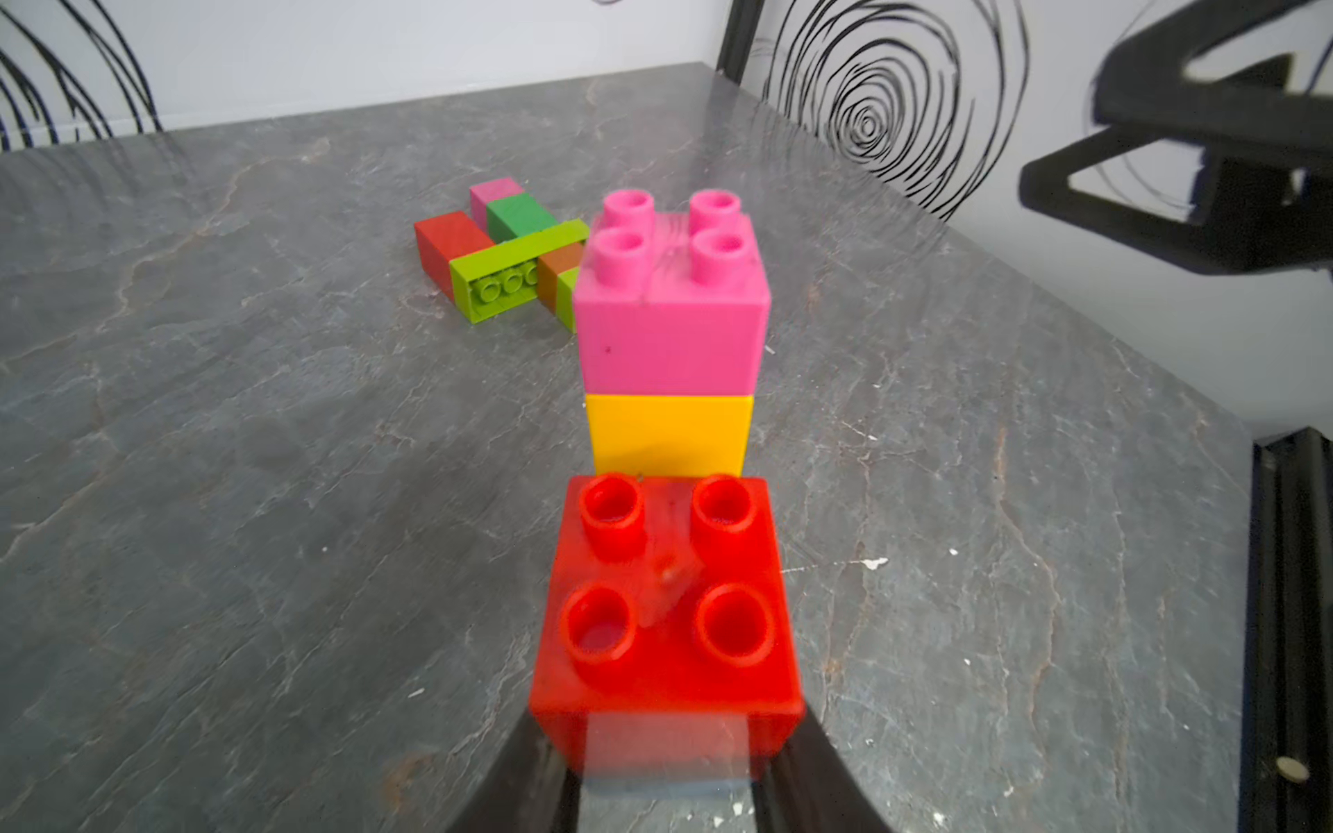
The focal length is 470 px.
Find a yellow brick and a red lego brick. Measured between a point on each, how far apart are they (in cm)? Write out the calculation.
Yellow brick: at (655, 435), depth ≈ 8.6 cm
Red lego brick: at (664, 675), depth ≈ 5.8 cm
Difference across the image ≈ 2.7 cm
Depth difference = 8.6 - 5.8 = 2.8 cm
Straight-line distance = √(difference across the image² + depth difference²) = √(2.7² + 2.8²) = 3.9 cm
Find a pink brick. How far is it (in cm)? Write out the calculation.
Location: (673, 302)
Edges: (575, 293), (769, 293)
Apparent size = 769 - 575 = 194 px
True size ≈ 3.0 cm
Depth = focal length · true size / apparent size = 470 · 3.0 / 194 = 7.3 cm
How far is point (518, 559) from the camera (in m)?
0.217
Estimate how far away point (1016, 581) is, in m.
0.271
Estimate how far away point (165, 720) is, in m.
0.160
